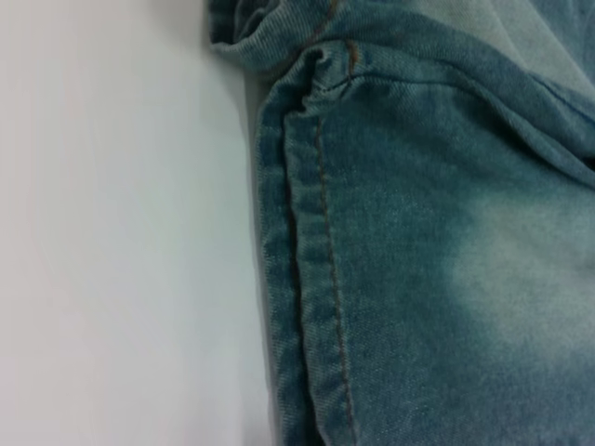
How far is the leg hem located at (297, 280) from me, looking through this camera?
Its depth is about 19.6 cm.
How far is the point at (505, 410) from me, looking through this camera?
Its depth is about 25.7 cm.
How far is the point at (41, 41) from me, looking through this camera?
Its depth is about 15.3 cm.
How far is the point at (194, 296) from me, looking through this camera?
Its depth is about 17.2 cm.
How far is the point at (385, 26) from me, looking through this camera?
Its depth is about 19.6 cm.
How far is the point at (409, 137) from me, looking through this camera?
Its depth is about 22.5 cm.
